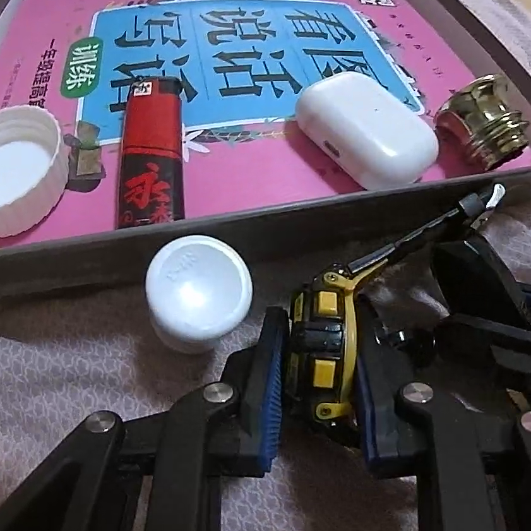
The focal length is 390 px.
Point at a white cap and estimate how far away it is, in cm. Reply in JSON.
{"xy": [199, 288], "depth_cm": 8.9}
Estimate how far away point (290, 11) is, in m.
0.216
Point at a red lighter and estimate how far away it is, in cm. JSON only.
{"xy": [150, 139], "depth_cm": 12.8}
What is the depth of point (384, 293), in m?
0.138
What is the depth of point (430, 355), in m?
0.125
